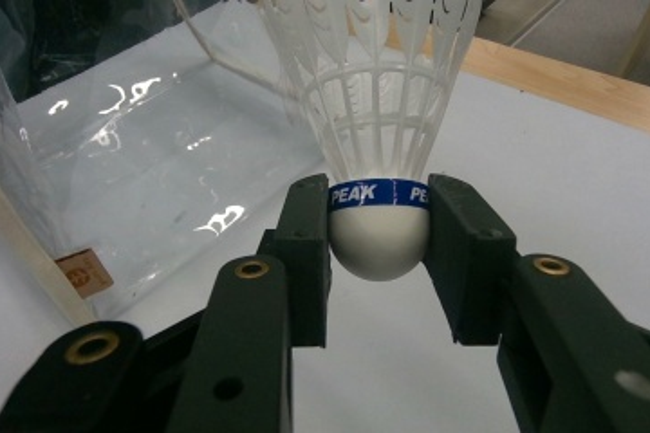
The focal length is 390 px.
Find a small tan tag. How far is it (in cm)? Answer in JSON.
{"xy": [80, 266], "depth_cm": 21.0}
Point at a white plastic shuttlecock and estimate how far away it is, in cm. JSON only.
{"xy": [380, 202], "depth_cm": 9.8}
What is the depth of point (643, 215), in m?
0.258
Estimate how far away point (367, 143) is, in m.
0.105
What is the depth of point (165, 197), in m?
0.303
